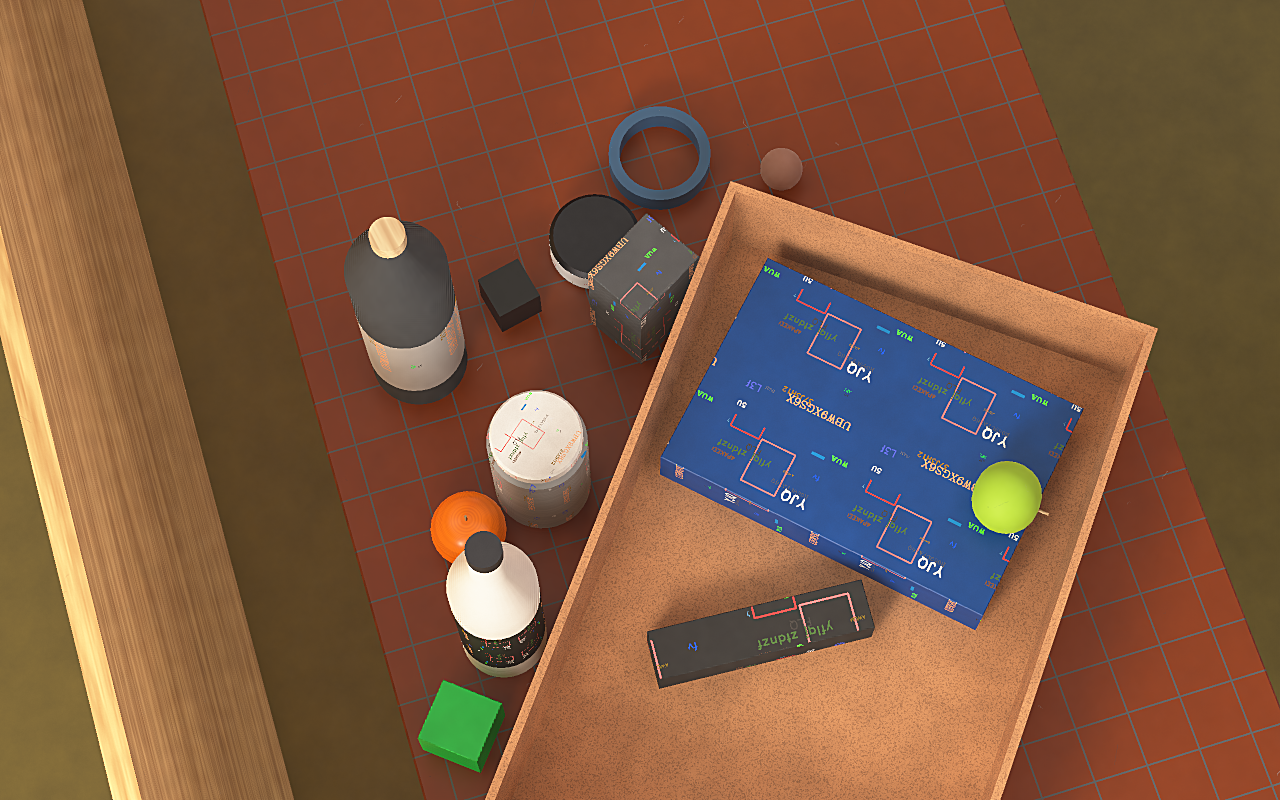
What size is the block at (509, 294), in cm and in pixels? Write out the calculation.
Real size: about 5.3 cm
Edge pixels: (496, 270), (523, 320)
Size in the image = sqrt((523 - 496)^2 + (320 - 270)^2) = 57 px
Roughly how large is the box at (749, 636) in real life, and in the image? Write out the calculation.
Real size: about 19.6 cm
Edge pixels: (652, 660), (868, 607)
Size in the image = sqrt((868 - 652)^2 + (660 - 607)^2) = 222 px
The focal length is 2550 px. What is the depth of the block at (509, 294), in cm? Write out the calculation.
Depth = focal length * real size / size in the image = 2550 * 5.3 / 57 = 237.1 cm
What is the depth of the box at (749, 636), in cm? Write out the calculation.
Depth = focal length * real size / size in the image = 2550 * 19.6 / 222 = 225.1 cm
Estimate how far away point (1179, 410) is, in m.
3.257
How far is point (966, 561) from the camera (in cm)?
224.5
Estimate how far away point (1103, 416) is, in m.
2.345
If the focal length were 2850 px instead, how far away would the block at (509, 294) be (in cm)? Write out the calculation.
Depth = focal length * real size / size in the image = 2850 * 5.3 / 57 = 265.0 cm
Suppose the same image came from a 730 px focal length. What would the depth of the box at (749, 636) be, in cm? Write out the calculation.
Depth = focal length * real size / size in the image = 730 * 19.6 / 222 = 64.5 cm
